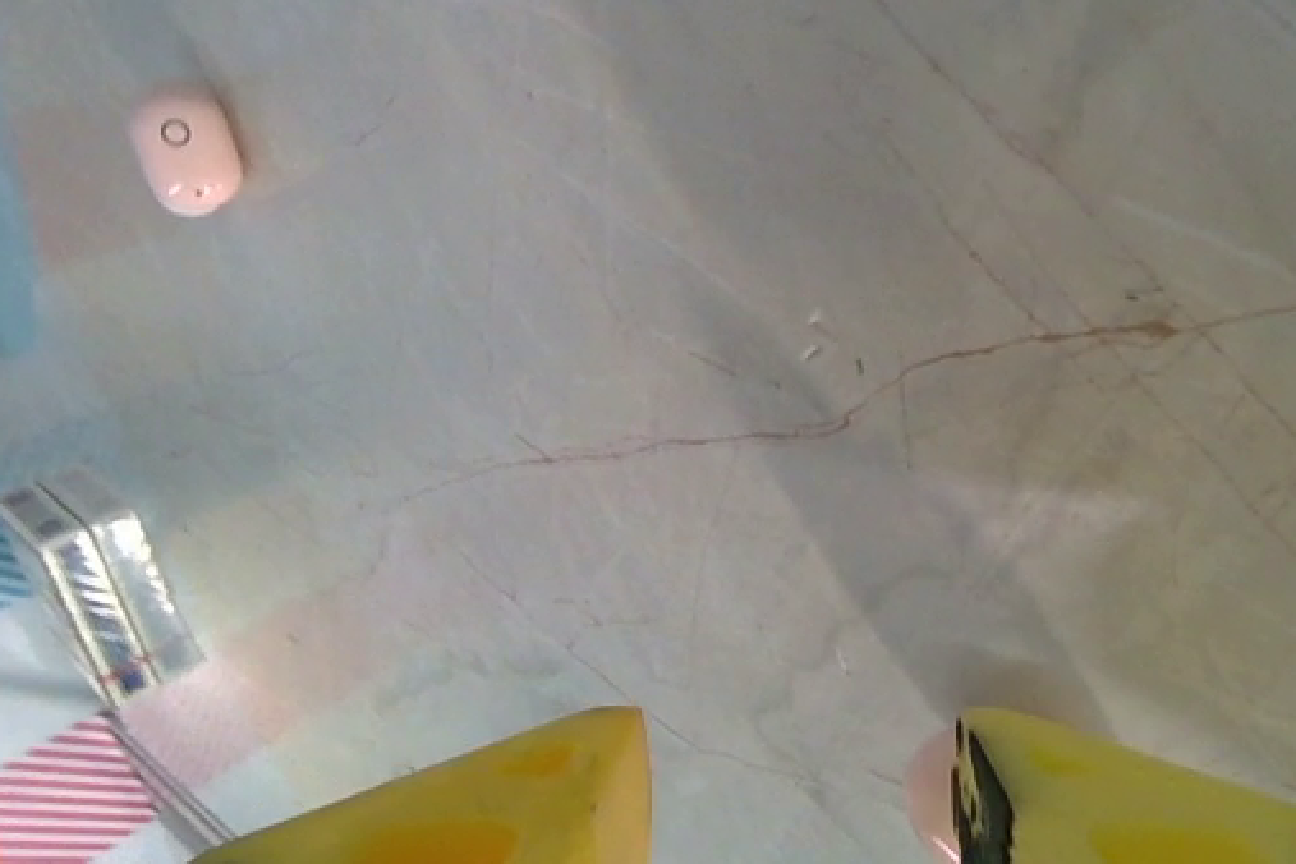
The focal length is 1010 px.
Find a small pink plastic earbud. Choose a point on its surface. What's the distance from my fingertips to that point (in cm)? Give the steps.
Where the fingertips would meet: at (798, 760), depth ≈ 9.3 cm
Small pink plastic earbud: at (190, 159), depth ≈ 16.5 cm
Forward = object depth - fingertip depth = 16.5 - 9.3 = 7.2 cm
Right of the fingertips ≈ -10.0 cm
Down from the fingertips ≈ -7.2 cm
Total distance = √(forward² + right² + down²) = √(7.2² + (-10.0)² + (-7.2)²) = 14.3 cm
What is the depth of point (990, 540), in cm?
10.1
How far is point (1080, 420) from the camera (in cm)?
8.8
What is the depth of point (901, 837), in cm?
13.1
